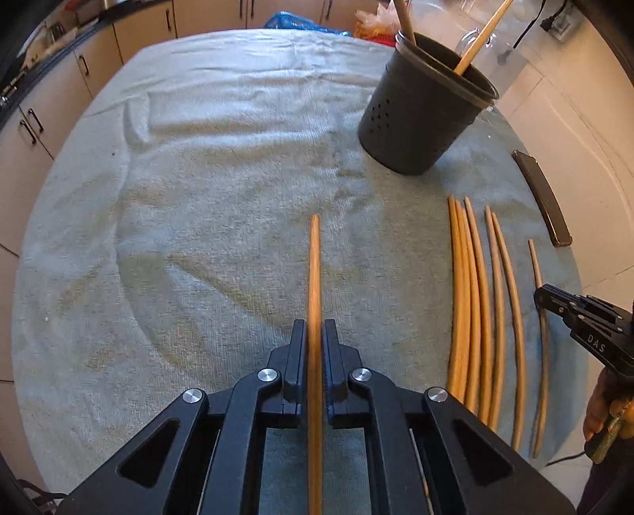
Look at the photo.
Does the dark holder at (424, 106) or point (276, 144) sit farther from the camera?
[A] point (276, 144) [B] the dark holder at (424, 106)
[A]
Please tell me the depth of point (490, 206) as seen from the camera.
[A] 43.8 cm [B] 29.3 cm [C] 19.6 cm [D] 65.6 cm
[C]
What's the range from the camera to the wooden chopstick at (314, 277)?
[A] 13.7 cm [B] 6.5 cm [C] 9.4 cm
[A]
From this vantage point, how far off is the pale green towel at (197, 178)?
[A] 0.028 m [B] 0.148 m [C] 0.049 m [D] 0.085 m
[B]
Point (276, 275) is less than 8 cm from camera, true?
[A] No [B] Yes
[A]
